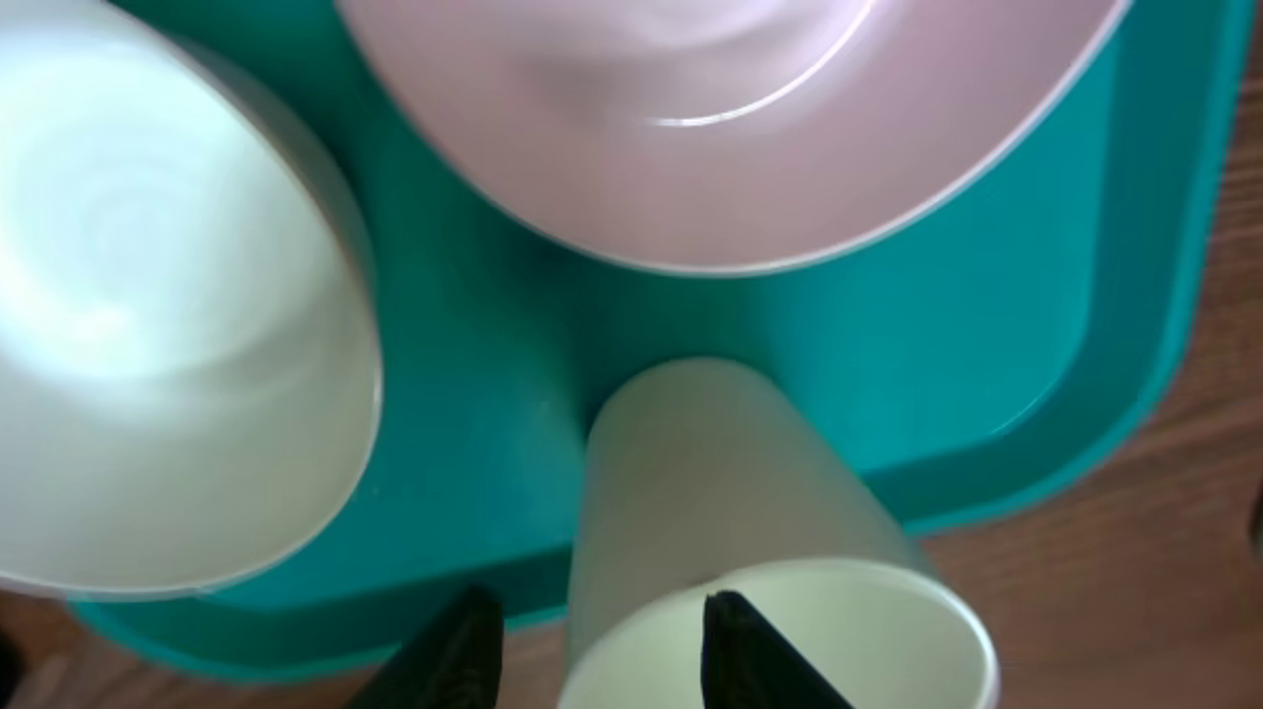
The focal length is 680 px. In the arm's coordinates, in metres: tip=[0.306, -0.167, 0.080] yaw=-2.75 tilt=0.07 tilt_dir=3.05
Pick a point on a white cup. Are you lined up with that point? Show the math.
White cup: pixel (730, 509)
Spot straight below the gripper: (580, 349)
Gap right in the picture ≈ 0.023 m
Gap up in the picture ≈ 0.003 m
Picture right, in the arm's axes = (cos(yaw), sin(yaw)) = (cos(-2.75), sin(-2.75)) = (-0.924, -0.382)
Picture up, in the arm's axes = (-sin(yaw), cos(yaw)) = (0.382, -0.924)
Move = gap right * picture right + gap up * picture up = 0.023 * (-0.924, -0.382) + 0.003 * (0.382, -0.924) = (-0.020, -0.012) m
New position = tip + move = (0.306, -0.167) + (-0.020, -0.012) = (0.286, -0.179) m
Length of the move = sqrt((-0.020)^2 + (-0.012)^2) = 0.023 m
Lined up (within 0.02 m)? 0.023 >= 0.02, so no
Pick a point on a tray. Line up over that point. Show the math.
Tray: pixel (971, 348)
Spot straight below the gripper: (580, 349)
Gap right in the picture ≈ 0.104 m
Gap up in the picture ≈ -0.002 m
Picture right, in the arm's axes = (cos(yaw), sin(yaw)) = (cos(-2.75), sin(-2.75)) = (-0.924, -0.382)
Picture up, in the arm's axes = (-sin(yaw), cos(yaw)) = (0.382, -0.924)
Move = gap right * picture right + gap up * picture up = 0.104 * (-0.924, -0.382) + (-0.002) * (0.382, -0.924) = (-0.097, -0.038) m
New position = tip + move = (0.306, -0.167) + (-0.097, -0.038) = (0.209, -0.205) m
Length of the move = sqrt((-0.097)^2 + (-0.038)^2) = 0.104 m
Lined up before moving (within 0.02 m)? 0.104 >= 0.02, so no
